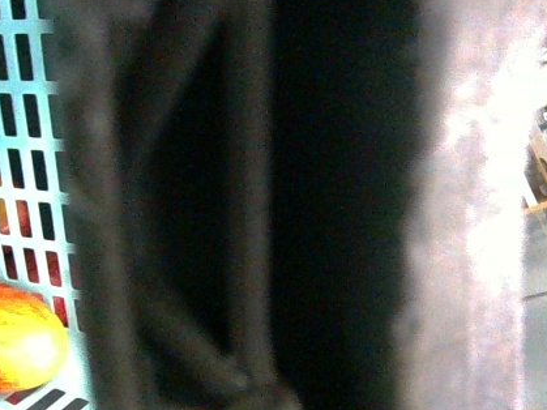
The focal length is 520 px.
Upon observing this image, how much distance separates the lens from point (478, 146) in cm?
9.4

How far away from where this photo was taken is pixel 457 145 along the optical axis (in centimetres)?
9.2

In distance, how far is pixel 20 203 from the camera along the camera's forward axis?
28.1 cm

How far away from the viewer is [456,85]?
0.090 m

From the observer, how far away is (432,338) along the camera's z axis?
0.095 metres

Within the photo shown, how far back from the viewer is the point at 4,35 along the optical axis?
0.251 meters

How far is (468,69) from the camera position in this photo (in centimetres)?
9.1

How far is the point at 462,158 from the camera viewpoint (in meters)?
0.093
